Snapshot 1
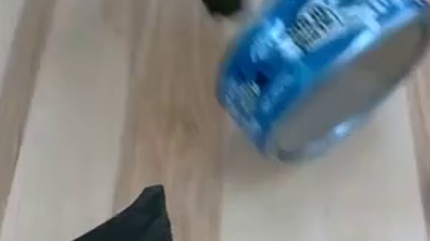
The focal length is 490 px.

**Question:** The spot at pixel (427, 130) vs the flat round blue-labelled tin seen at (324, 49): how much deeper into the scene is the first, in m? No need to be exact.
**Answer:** 0.07 m

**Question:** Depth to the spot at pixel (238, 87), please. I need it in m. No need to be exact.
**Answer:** 0.17 m

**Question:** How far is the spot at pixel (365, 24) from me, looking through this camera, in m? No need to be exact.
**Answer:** 0.15 m

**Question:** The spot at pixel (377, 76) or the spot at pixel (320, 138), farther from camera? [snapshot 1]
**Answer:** The spot at pixel (320, 138)

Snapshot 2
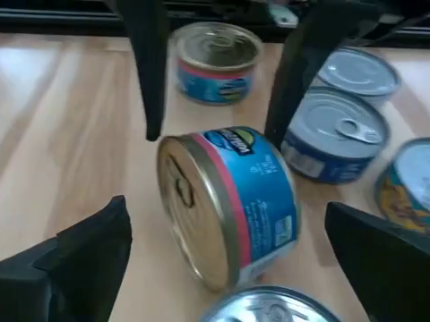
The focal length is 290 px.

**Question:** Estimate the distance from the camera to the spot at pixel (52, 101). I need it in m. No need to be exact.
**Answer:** 0.27 m

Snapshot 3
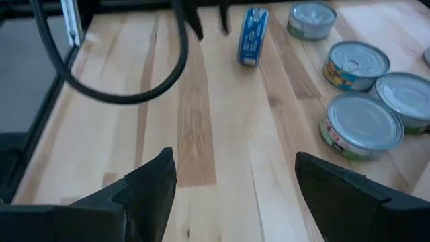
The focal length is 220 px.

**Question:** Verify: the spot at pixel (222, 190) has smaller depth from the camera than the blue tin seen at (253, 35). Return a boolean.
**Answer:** True

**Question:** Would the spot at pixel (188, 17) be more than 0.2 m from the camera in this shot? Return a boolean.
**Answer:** True

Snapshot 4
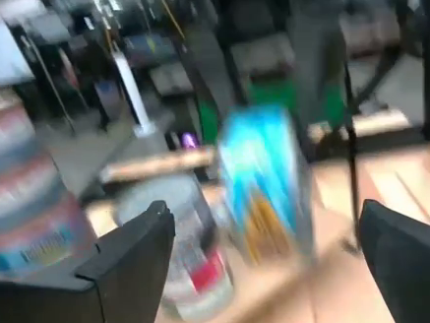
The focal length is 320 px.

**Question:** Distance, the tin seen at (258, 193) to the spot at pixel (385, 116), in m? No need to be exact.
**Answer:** 0.68 m

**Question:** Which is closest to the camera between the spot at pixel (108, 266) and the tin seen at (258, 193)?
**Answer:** The spot at pixel (108, 266)

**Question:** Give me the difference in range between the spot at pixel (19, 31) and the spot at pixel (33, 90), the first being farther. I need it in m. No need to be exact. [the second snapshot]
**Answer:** 0.07 m

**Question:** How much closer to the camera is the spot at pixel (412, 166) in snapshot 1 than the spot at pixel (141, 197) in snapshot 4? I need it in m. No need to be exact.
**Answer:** 0.10 m

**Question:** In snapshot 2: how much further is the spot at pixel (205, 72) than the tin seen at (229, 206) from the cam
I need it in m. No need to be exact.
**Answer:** 0.14 m

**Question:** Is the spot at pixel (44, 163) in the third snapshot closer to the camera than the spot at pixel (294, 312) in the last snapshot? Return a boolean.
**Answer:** True

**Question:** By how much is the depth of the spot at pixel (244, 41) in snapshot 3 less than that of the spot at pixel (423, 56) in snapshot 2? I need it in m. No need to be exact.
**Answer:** 0.06 m

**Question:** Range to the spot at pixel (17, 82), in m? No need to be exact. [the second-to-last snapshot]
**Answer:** 0.36 m

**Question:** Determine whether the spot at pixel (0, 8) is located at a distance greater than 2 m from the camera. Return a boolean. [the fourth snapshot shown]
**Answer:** True

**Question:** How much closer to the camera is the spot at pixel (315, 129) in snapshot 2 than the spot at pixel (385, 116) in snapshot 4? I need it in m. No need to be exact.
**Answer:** 0.47 m

